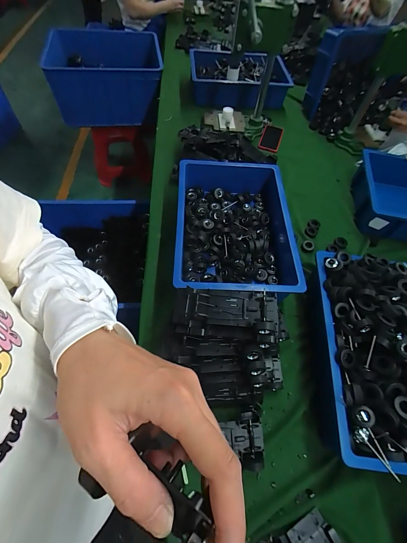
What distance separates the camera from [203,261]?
716 mm

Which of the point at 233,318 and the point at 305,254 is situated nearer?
the point at 233,318

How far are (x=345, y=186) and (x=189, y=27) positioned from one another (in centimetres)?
180.0

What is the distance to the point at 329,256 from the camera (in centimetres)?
67.9

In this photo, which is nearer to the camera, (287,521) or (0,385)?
(0,385)

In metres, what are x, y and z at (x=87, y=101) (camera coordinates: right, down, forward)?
(-0.666, -0.977, 1.466)

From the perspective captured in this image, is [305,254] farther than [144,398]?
Yes

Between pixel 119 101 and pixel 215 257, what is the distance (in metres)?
1.31

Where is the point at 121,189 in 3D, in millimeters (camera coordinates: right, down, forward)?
(-632, -639, 1982)

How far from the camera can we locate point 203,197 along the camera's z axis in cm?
86.8

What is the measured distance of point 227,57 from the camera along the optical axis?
4.640ft

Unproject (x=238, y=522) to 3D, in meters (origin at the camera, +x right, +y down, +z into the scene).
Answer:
(0.017, 0.121, 0.124)

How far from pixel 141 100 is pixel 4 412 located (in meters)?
1.70

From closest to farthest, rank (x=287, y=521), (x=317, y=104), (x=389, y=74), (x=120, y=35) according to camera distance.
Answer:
(x=287, y=521), (x=389, y=74), (x=317, y=104), (x=120, y=35)

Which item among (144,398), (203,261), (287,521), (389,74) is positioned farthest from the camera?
(389,74)

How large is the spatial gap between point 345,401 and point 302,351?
0.16 metres

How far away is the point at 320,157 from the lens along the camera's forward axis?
3.796 ft

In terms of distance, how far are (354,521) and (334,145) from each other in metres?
1.35

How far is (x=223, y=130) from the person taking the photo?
109.4 cm

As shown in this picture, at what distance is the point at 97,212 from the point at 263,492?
3.572ft

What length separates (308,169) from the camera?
3.521ft

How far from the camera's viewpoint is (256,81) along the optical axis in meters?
1.27

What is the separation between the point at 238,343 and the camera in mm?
501
